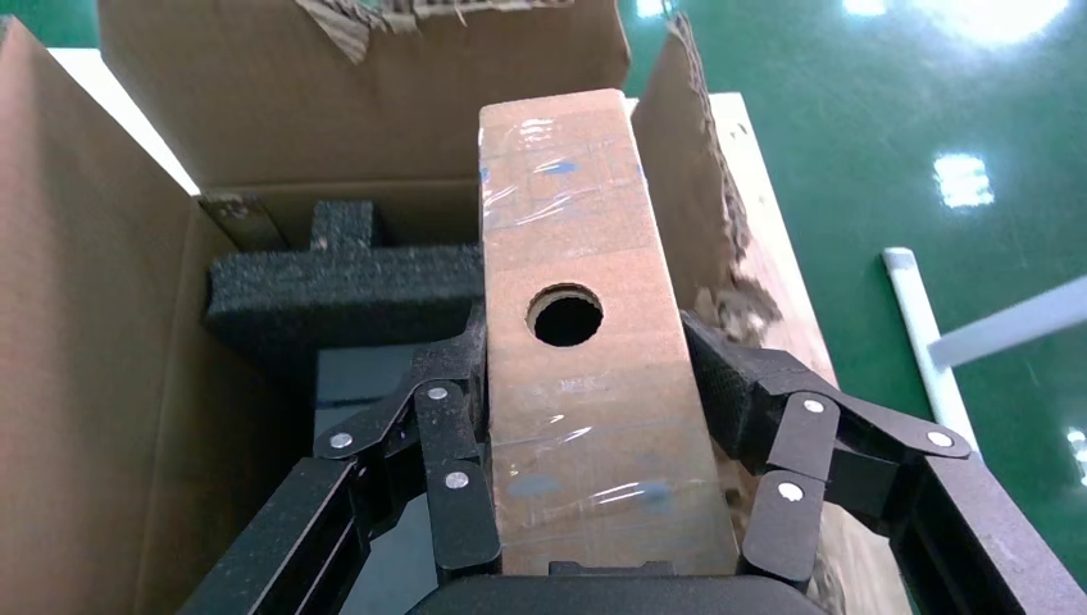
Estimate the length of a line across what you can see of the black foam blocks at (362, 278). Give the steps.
True size ~ 17.2 cm
Edge pixels: (214, 333), (453, 245)
Apparent size = sqrt((453 - 214)**2 + (333 - 245)**2) = 255 px
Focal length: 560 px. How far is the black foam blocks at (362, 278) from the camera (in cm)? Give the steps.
Distance = focal length * true size / apparent size = 560 * 17.2 / 255 = 37.8 cm
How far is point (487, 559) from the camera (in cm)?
7.8
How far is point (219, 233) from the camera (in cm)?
39.4
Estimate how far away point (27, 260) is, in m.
0.23
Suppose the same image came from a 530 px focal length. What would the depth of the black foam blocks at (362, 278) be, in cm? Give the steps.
Distance = focal length * true size / apparent size = 530 * 17.2 / 255 = 35.7 cm
